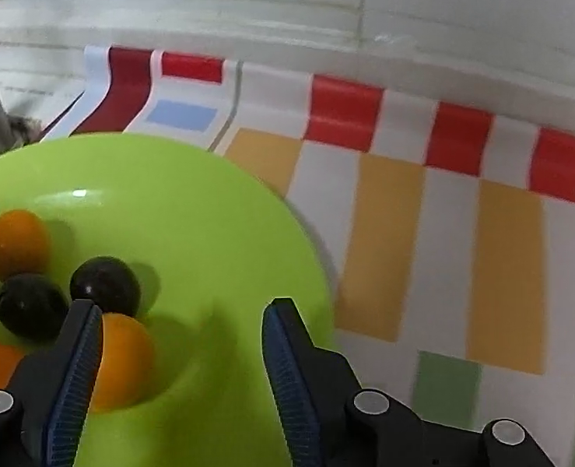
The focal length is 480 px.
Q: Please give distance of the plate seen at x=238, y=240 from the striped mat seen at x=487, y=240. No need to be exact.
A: 0.12 m.
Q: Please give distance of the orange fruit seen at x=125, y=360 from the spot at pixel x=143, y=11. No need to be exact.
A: 0.23 m.
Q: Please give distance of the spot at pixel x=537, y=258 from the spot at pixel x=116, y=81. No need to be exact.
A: 0.27 m.
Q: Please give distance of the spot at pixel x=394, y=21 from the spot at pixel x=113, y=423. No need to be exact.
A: 0.24 m.
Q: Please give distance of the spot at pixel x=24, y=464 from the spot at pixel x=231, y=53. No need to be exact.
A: 0.25 m.
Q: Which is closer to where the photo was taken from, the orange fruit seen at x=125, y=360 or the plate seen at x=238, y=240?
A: The orange fruit.
